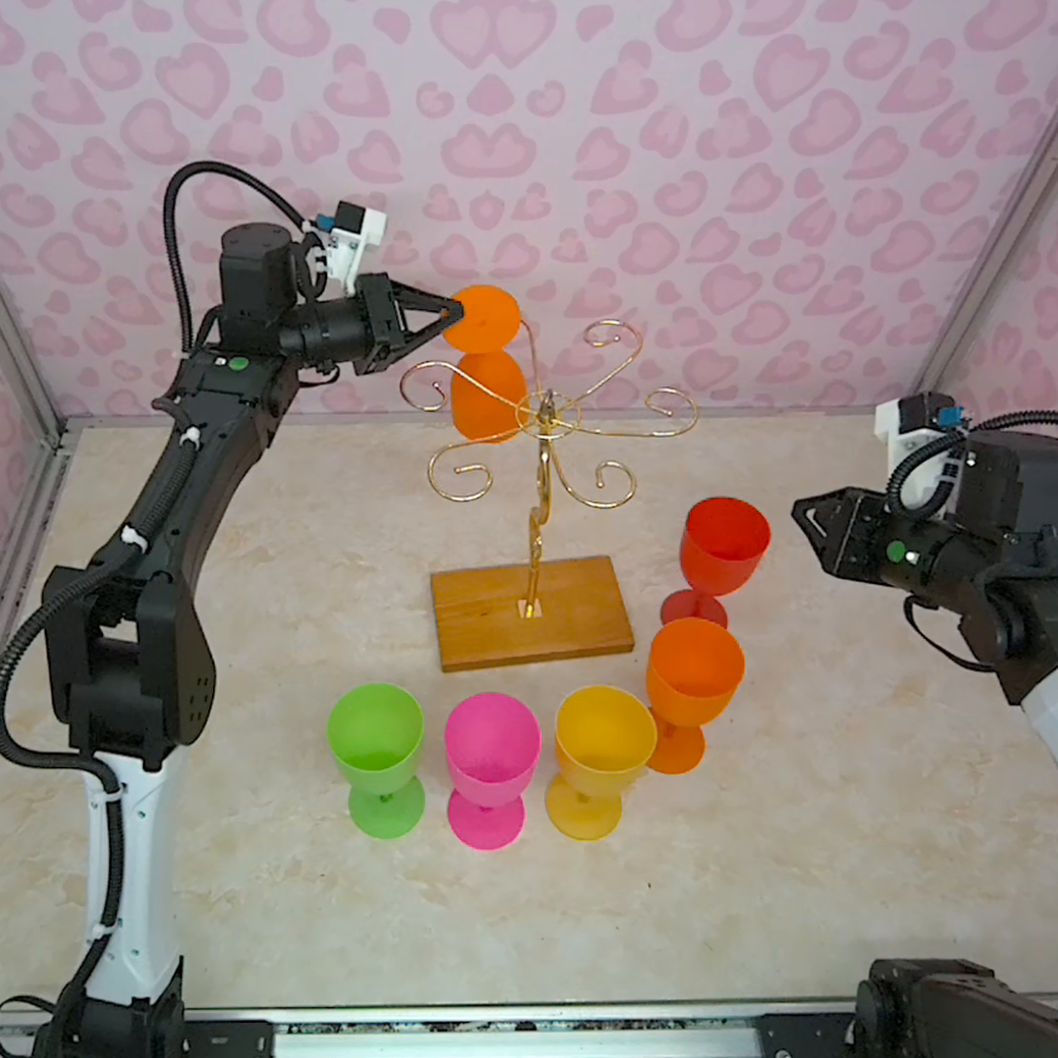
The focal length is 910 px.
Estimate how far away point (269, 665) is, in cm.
99.6
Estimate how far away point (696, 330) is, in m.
1.165
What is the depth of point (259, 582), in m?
1.074
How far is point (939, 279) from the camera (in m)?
1.112
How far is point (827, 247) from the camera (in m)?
1.070
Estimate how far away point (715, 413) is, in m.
1.248
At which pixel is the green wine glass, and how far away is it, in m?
(376, 732), 0.829 m
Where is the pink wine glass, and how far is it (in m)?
(495, 738), 0.821 m
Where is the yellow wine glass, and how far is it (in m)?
(606, 736), 0.804 m
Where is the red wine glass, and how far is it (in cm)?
(724, 543), 90.5 cm
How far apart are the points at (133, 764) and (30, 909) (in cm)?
35.7
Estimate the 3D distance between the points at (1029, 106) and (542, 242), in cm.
51.8
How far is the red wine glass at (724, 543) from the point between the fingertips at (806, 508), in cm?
14.2
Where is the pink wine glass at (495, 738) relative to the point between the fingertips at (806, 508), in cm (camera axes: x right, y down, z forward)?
-26.1, 20.9, 5.1
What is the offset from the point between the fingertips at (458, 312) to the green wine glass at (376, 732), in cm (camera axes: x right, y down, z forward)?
-7.6, 38.7, -1.2
